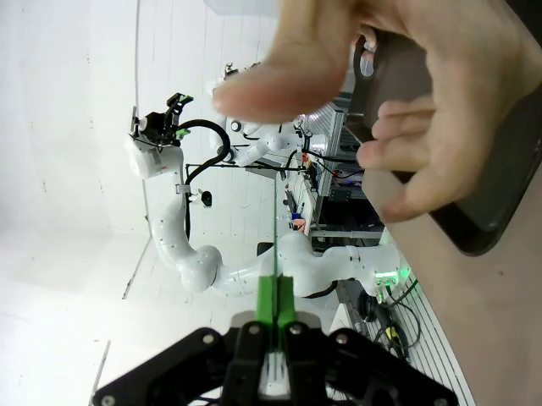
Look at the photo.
The camera is separated from the surface at (130, 279) by 3.14 m.
The range from the camera to the surface at (25, 294) is 2.59 m.
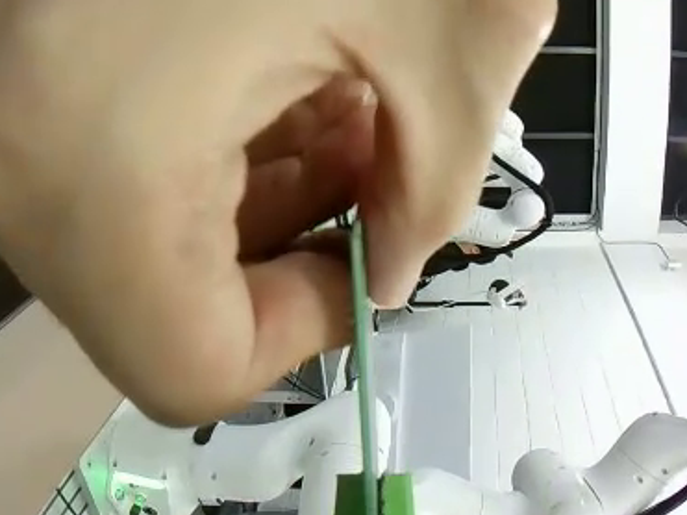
The camera is separated from the surface at (562, 117) by 6.16 m.
The range from the camera to the surface at (593, 15) is 5.69 m.
